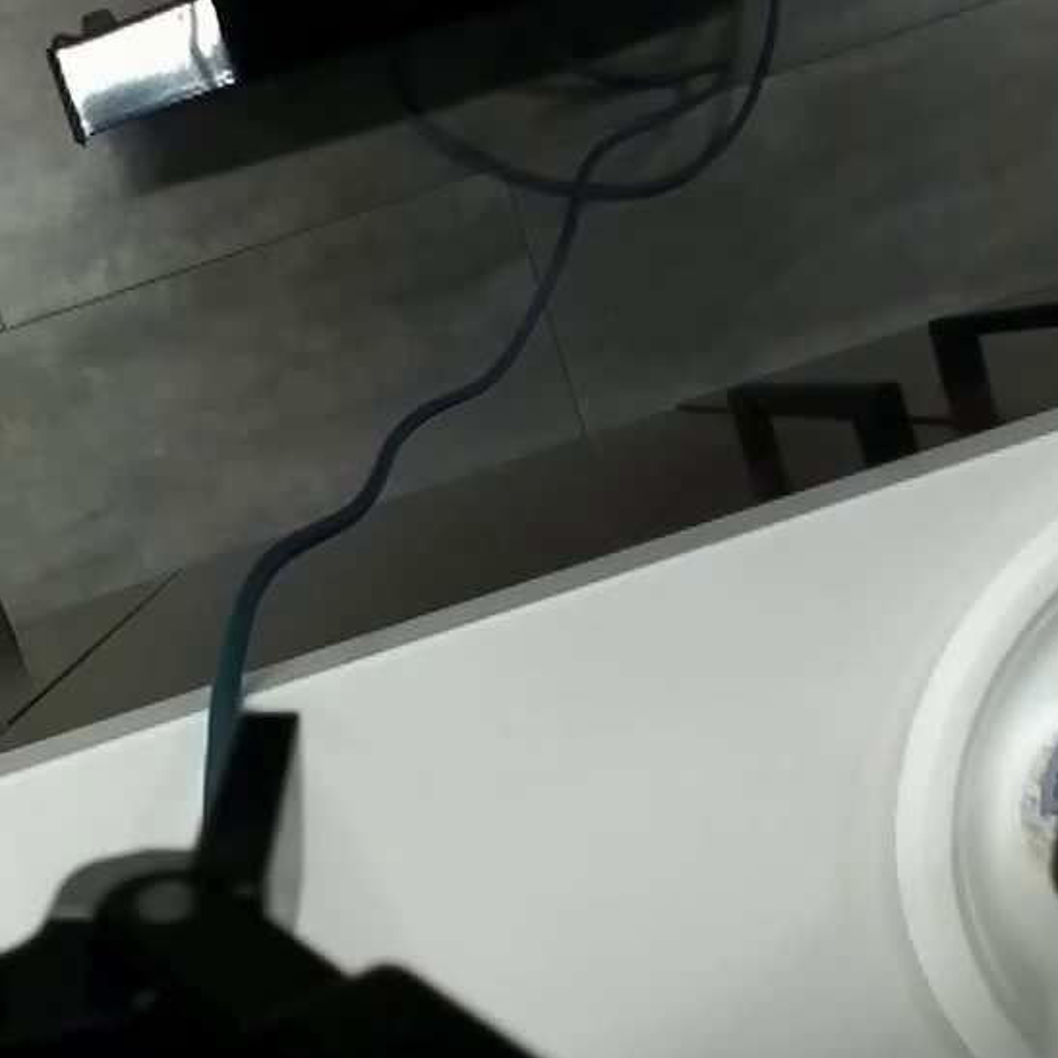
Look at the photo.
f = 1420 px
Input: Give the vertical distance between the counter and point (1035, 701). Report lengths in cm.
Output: 0.0cm
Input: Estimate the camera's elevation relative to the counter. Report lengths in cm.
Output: 41.0cm
